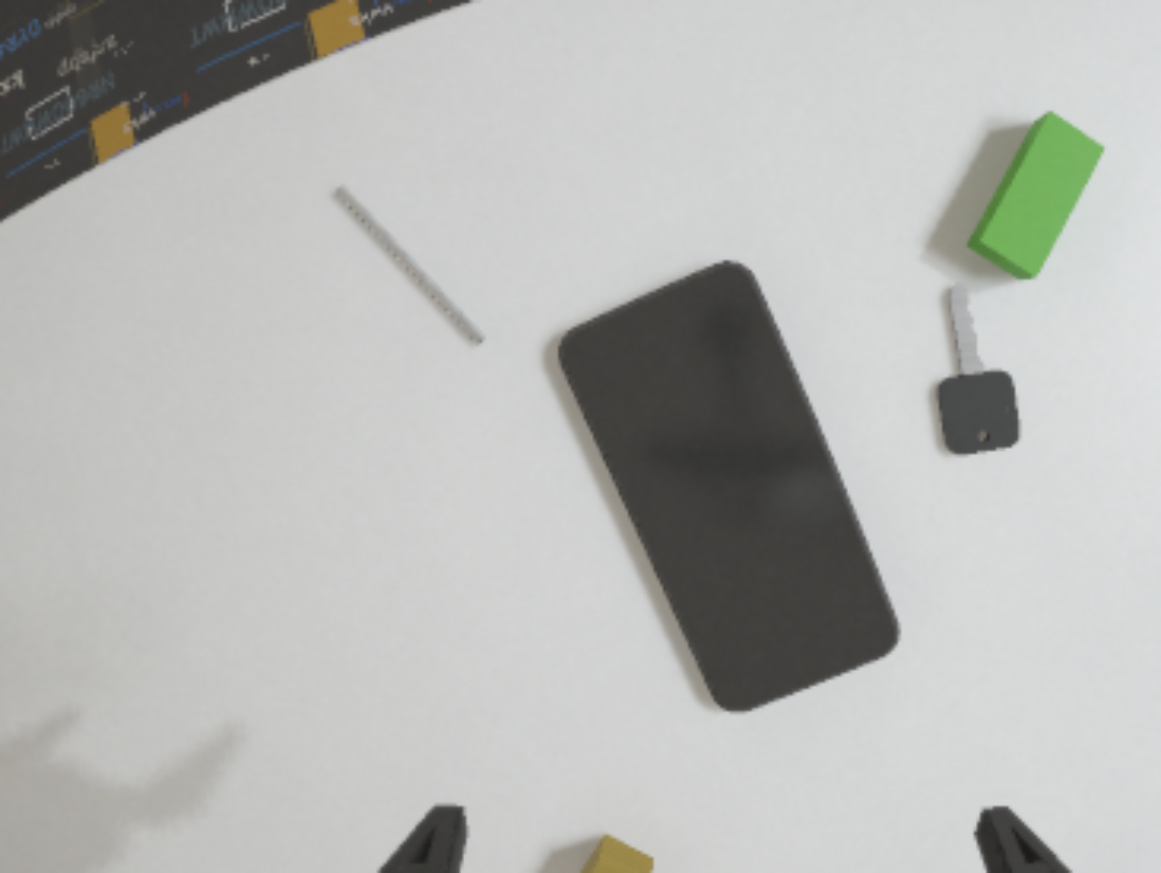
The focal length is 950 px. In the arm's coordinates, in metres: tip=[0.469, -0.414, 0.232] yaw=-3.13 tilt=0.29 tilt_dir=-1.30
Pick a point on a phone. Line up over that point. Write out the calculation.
Phone: pixel (731, 487)
Going straight down, the gripper lands at: (727, 514)
Error right in the image ~ 0.000 m
Error up in the image ~ 0.009 m
Image right, in the arm's axes = (cos(yaw), sin(yaw)) = (cos(-3.13), sin(-3.13)) = (-1.000, -0.012)
Image up, in the arm's axes = (-sin(yaw), cos(yaw)) = (0.012, -1.000)
Move = error right * image right + error up * image up = 0.000 * (-1.000, -0.012) + 0.009 * (0.012, -1.000) = (0.000, -0.009) m
Goal = tip + move = (0.469, -0.414) + (0.000, -0.009) = (0.469, -0.423) m
Length of the move = sqrt(0.000**2 + (-0.009)**2) = 0.009 m
Lined up to begin with (within 0.02 m)? 0.009 < 0.02, so yes
